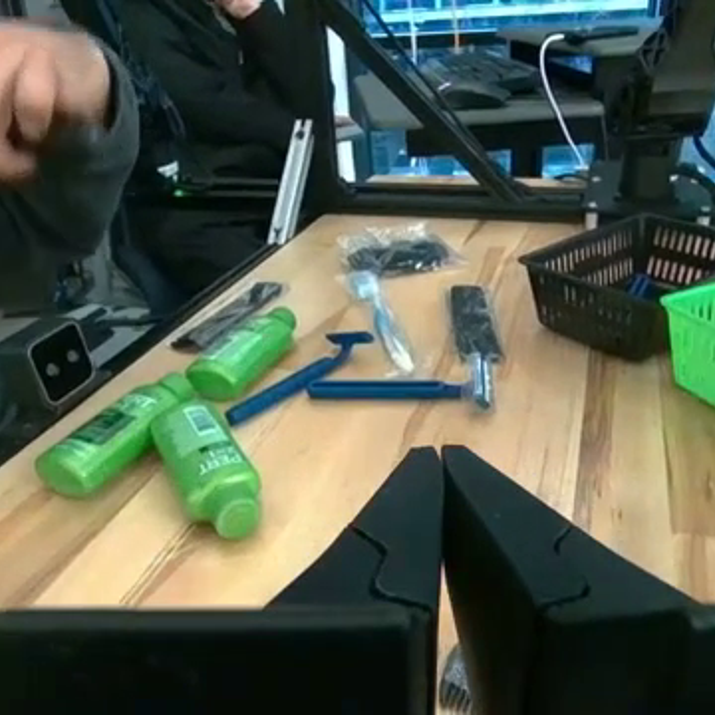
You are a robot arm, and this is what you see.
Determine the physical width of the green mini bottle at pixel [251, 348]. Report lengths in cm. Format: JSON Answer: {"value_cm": 3.5}
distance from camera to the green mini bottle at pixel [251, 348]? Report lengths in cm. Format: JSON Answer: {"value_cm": 42.6}
